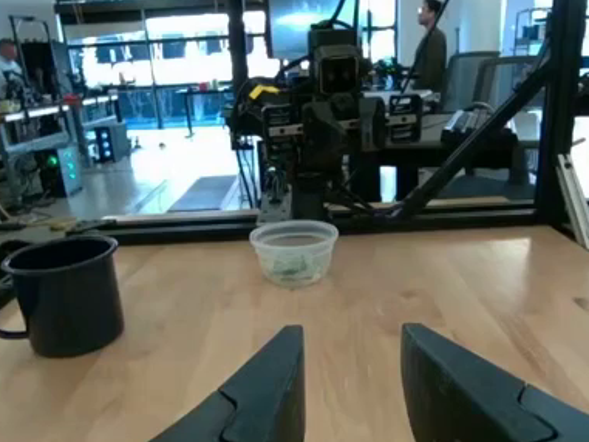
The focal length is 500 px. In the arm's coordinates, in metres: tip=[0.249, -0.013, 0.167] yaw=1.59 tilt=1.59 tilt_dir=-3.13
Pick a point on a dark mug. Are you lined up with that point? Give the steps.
Dark mug: pixel (62, 272)
Spot straight below the gripper: below the picture
Gap right in the picture ~ -0.224 m
Gap up in the picture ~ 0.308 m
Picture right, in the arm's axes = (cos(yaw), sin(yaw)) = (cos(1.59), sin(1.59)) = (-0.019, 1.000)
Picture up, in the arm's axes = (-sin(yaw), cos(yaw)) = (-1.000, -0.019)
Move = gap right * picture right + gap up * picture up = -0.224 * (-0.019, 1.000) + 0.308 * (-1.000, -0.019) = (-0.304, -0.230) m
New position = tip + move = (0.249, -0.013) + (-0.304, -0.230) = (-0.055, -0.243) m
Length of the move = sqrt((-0.304)**2 + (-0.230)**2) = 0.381 m
Lined up (within 0.02 m)? 0.381 >= 0.02, so no
